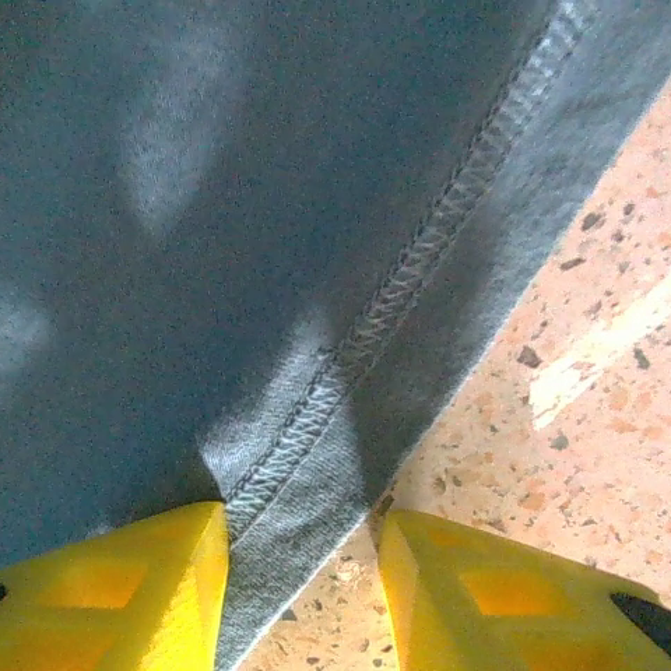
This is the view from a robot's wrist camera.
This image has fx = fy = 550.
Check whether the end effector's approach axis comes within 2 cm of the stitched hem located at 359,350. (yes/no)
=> no
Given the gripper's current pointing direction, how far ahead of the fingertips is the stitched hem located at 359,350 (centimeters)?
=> 0.7 cm
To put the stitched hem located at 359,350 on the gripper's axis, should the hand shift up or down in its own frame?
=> up
